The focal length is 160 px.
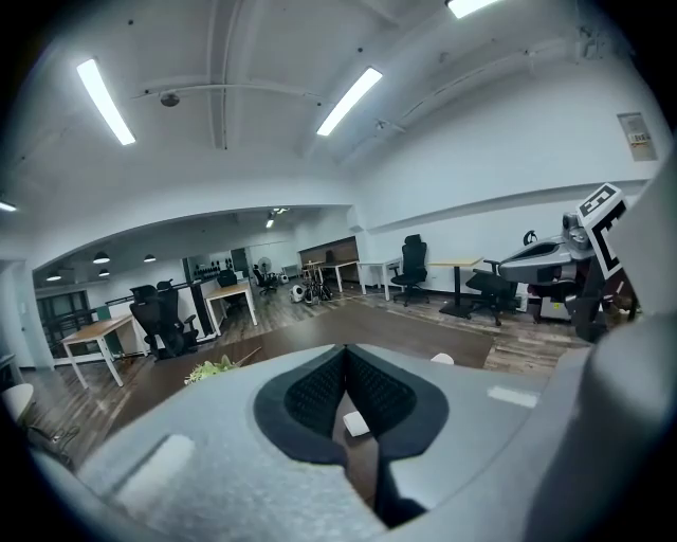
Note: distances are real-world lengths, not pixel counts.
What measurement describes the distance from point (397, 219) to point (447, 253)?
1.125 metres

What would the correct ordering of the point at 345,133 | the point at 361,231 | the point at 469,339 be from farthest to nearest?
the point at 361,231
the point at 345,133
the point at 469,339

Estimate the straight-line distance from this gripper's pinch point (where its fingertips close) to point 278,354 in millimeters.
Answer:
585

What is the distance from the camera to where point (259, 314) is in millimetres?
3234

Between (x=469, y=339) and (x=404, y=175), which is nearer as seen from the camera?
(x=469, y=339)

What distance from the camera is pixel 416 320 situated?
637 millimetres

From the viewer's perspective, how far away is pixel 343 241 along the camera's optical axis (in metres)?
4.623

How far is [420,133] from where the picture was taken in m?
2.011

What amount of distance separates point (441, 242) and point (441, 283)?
71.1 centimetres

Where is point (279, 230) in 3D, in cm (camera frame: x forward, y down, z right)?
(542.7, -129.3, -218.0)

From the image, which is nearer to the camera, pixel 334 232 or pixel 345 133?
pixel 345 133

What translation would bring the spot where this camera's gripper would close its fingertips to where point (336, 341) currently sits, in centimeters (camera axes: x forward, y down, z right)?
(48.8, 24.5, -2.3)

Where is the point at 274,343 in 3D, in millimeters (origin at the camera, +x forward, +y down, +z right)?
(637, 343, -294)

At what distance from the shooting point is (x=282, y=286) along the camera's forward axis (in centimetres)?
552.9

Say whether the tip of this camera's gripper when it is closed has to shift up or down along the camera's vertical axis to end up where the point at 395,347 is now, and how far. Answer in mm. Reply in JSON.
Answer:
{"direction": "down", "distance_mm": 222}

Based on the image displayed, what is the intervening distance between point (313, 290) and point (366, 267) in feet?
4.527

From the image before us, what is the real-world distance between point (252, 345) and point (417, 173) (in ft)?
10.042

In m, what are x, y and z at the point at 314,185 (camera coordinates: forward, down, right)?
(3.101, -1.684, -0.544)

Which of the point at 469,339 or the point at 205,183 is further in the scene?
the point at 205,183

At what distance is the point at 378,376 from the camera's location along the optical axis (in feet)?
0.243

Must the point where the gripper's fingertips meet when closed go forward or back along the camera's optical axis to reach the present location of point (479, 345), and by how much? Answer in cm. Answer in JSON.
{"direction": "forward", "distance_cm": 25.8}

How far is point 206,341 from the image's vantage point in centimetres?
204.9

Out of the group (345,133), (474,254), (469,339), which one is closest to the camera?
(469,339)

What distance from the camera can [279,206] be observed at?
2762 millimetres

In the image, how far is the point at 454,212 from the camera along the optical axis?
2071mm

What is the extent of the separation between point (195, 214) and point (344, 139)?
303.1 centimetres

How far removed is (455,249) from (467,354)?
7.804 ft
